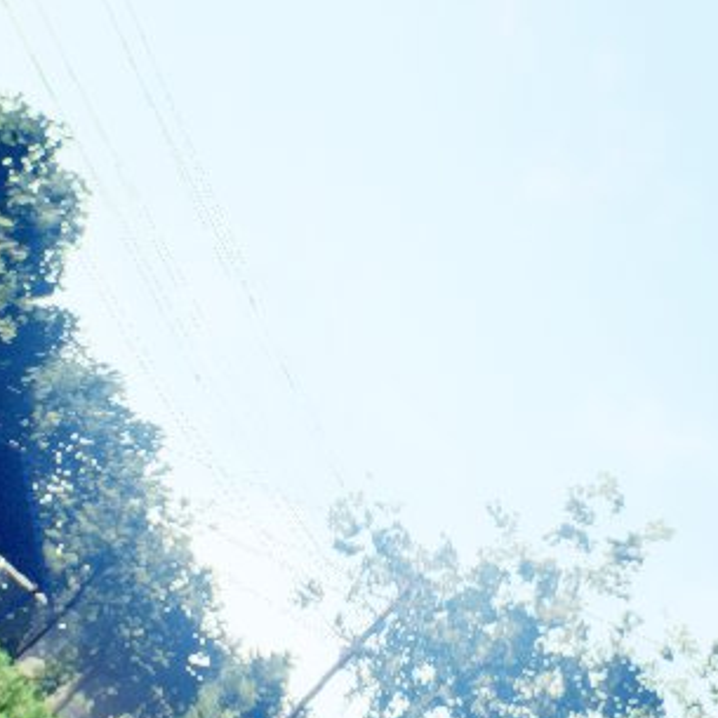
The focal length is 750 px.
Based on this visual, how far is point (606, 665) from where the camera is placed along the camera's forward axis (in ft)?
87.4

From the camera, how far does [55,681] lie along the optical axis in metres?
76.1

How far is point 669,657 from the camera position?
26.5 meters

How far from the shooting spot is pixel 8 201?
258ft

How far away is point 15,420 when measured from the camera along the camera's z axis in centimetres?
7552

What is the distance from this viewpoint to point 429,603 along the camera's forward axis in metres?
34.8

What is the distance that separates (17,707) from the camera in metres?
32.8

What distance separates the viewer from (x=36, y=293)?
79.3 meters
